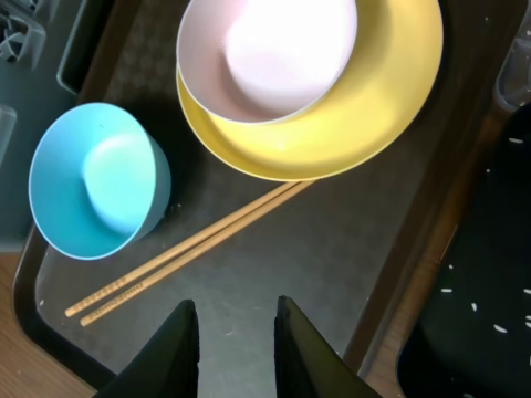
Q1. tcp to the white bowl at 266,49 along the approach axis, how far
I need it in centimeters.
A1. Still 22.8 cm.

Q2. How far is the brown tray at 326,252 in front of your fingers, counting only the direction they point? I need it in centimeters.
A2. 14.4 cm more.

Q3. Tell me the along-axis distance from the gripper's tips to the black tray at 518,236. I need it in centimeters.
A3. Something like 11.8 cm.

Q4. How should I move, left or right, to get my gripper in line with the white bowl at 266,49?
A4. From what I can see, right.

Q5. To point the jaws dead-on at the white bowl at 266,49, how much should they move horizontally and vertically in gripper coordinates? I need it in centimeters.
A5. To center the white bowl at 266,49 on the tool axis, the gripper moves 2.7 cm to the right and 6.1 cm up.

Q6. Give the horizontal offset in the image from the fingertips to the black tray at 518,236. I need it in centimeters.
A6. I'd say 17.6 cm to the right.

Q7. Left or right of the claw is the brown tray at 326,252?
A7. Right, as far as I can tell.

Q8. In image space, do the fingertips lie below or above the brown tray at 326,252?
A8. In the picture, the fingertips are below the brown tray at 326,252.

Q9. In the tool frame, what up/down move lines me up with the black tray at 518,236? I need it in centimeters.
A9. The up/down offset of the black tray at 518,236 from the tool axis, in the tool frame, is 4.1 cm down.

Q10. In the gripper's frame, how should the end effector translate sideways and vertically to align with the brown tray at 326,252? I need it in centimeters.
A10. Move 6.8 cm to the right and 7.0 cm down.

